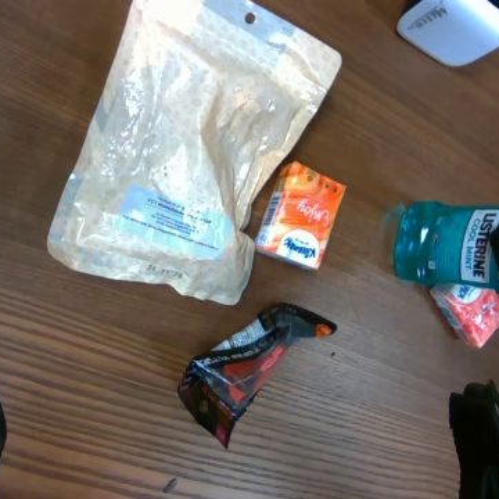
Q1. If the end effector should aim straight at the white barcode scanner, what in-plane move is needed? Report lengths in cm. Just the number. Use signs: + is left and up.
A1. [-19.5, +7.5]

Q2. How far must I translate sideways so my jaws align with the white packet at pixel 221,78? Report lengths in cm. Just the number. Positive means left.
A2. +0.9

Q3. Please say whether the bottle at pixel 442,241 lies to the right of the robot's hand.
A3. Yes.

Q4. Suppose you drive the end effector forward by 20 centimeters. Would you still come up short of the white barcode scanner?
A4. Yes.

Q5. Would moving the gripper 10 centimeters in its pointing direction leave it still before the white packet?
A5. Yes.

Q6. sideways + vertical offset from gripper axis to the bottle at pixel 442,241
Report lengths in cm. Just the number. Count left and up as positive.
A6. [-17.5, -8.6]

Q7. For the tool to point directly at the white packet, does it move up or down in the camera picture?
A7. up

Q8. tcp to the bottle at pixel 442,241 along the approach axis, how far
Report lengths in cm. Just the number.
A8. 26.9

